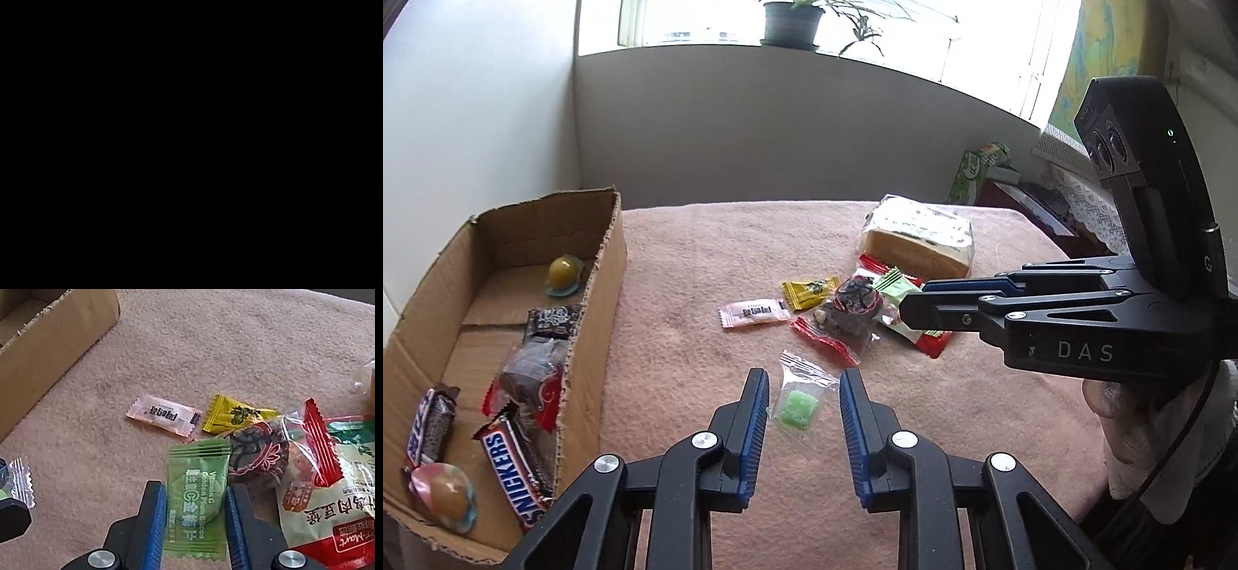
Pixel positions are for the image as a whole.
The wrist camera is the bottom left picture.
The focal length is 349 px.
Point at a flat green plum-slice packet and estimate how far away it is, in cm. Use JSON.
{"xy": [196, 527], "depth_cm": 12.1}
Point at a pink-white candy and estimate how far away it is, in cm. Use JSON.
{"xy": [164, 413], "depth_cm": 23.0}
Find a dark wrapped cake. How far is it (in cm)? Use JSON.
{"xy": [255, 457], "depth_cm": 16.9}
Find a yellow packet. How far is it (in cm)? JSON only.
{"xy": [237, 415], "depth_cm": 21.4}
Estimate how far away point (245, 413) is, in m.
0.213
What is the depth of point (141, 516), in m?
0.097
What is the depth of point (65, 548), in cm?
18.1
